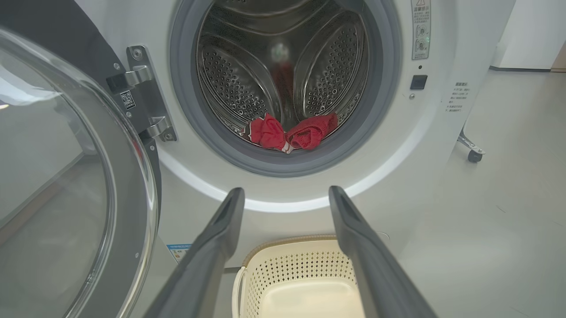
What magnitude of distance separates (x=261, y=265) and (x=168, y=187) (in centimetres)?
23.8

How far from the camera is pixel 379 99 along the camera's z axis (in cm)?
31.4

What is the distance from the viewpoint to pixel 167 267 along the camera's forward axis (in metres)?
0.523

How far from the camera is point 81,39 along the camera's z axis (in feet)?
0.618

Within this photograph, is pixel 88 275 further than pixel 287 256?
No

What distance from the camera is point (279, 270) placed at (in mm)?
464

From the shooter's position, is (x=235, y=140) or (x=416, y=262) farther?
(x=416, y=262)

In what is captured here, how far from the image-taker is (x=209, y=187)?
1.269 feet

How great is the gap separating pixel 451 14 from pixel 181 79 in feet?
1.131

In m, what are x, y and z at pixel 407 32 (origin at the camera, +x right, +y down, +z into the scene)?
(0.158, -0.155, 0.268)

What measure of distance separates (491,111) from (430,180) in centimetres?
148.8

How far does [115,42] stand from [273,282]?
0.505 meters

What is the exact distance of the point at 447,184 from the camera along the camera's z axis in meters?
0.771

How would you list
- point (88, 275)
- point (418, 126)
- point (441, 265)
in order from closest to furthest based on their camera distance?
point (88, 275)
point (418, 126)
point (441, 265)

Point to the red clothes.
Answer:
[292, 133]

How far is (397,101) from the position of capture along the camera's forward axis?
12.57 inches

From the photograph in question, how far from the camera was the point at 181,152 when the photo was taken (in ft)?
1.150

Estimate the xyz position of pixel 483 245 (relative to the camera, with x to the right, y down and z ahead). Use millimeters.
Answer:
(540, 243, 559)
